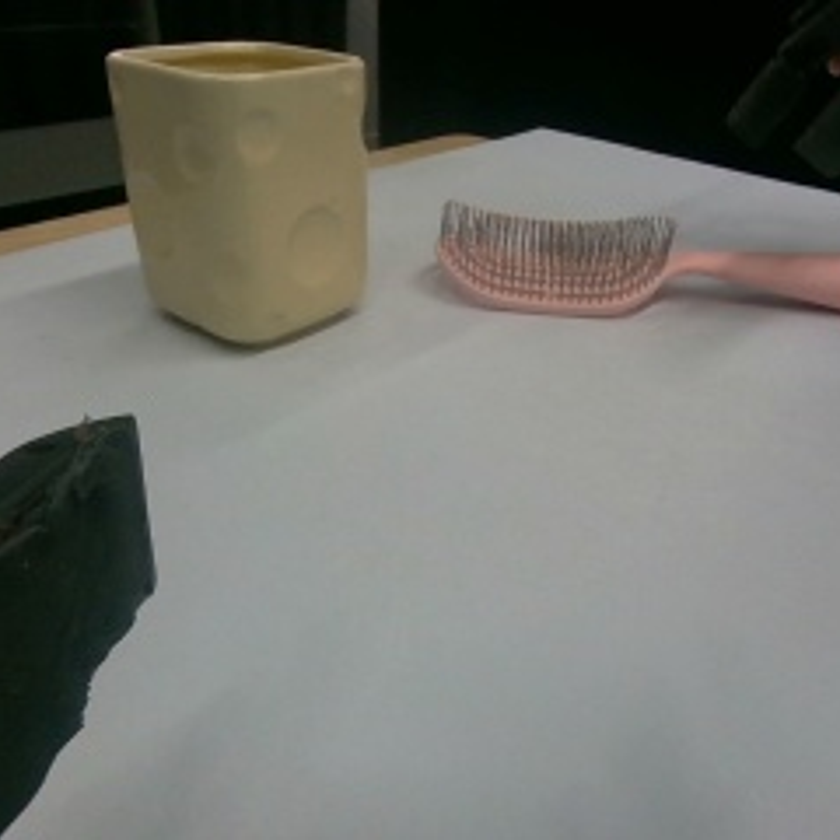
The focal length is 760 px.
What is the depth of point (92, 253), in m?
0.414
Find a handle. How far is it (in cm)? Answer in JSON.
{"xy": [834, 281], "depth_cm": 38.0}
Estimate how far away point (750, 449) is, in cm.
28.3
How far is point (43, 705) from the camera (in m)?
0.071
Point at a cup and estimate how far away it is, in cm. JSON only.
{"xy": [236, 113], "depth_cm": 27.0}
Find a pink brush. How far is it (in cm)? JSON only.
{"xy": [547, 267], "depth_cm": 38.3}
